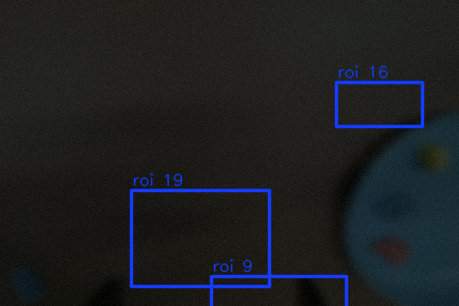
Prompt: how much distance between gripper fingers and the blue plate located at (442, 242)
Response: Approximately 26.0 cm.

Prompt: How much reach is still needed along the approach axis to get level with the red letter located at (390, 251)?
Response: Approximately 12.6 cm.

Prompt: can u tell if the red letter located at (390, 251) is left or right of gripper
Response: Right.

